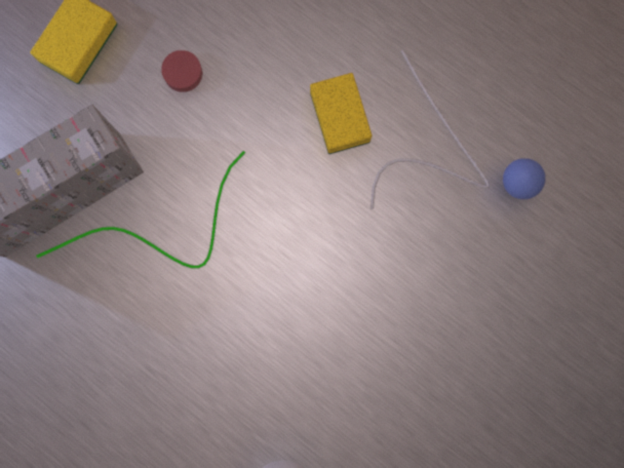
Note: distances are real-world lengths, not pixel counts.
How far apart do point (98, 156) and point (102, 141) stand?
0.74 inches

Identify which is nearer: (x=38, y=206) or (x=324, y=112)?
(x=38, y=206)

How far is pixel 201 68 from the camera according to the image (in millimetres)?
1051

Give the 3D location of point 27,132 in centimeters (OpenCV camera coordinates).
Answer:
(-40.3, -14.4, 105.1)

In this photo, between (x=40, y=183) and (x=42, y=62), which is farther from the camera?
(x=42, y=62)

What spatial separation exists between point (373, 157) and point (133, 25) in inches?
15.63

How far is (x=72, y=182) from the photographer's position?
0.92 meters

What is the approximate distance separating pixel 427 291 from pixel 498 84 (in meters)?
0.32

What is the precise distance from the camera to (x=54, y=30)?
1.03 m

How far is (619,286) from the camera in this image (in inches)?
40.49

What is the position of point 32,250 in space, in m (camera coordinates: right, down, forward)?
(-0.387, 0.022, 1.029)

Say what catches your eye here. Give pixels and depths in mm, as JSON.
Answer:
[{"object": "sponge", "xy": [74, 38], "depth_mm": 1032}]

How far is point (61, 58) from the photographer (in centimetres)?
102.8

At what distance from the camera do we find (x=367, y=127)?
1020 mm

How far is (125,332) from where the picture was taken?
1015 mm

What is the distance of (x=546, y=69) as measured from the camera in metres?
1.07

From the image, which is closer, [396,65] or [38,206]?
[38,206]

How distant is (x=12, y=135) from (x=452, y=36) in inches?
25.42
